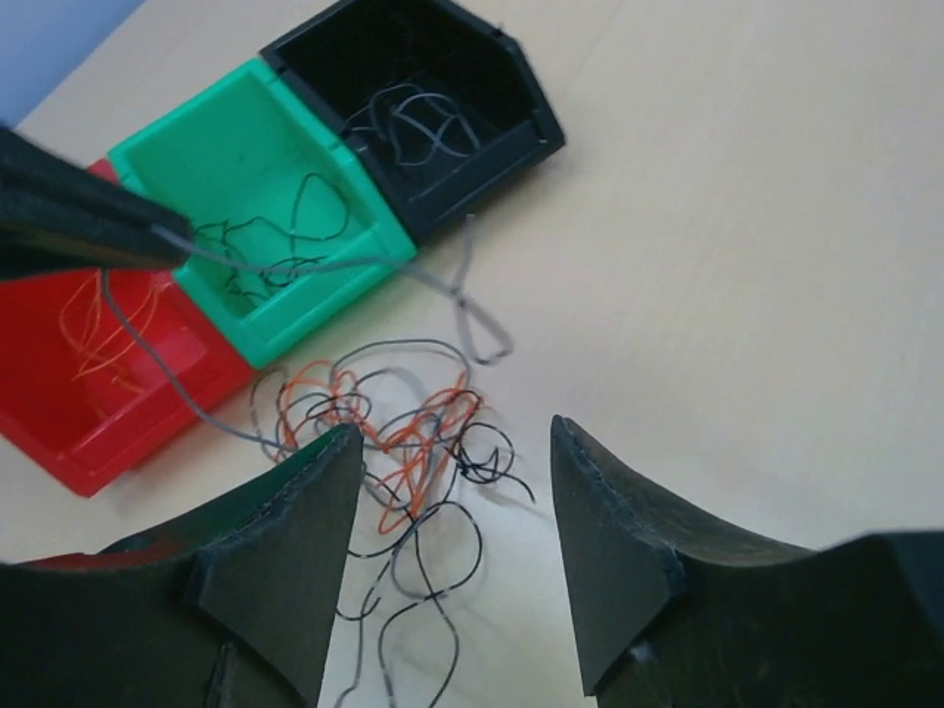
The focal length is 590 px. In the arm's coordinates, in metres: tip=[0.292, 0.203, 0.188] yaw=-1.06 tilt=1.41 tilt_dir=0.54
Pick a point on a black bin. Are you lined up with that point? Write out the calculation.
Black bin: pixel (434, 96)
Going straight down, the gripper lands at: (535, 562)
Error right in the image ≈ -0.053 m
Error up in the image ≈ 0.345 m
Image right, in the arm's axes = (cos(yaw), sin(yaw)) = (cos(-1.06), sin(-1.06)) = (0.489, -0.872)
Image up, in the arm's axes = (-sin(yaw), cos(yaw)) = (0.872, 0.489)
Move = error right × image right + error up × image up = -0.053 × (0.489, -0.872) + 0.345 × (0.872, 0.489) = (0.275, 0.215) m
Target = tip + move = (0.292, 0.203) + (0.275, 0.215) = (0.567, 0.418) m
Length of the move = √(0.275² + 0.215²) = 0.349 m
Lined up (within 0.02 m)? 0.349 ≥ 0.02, so no
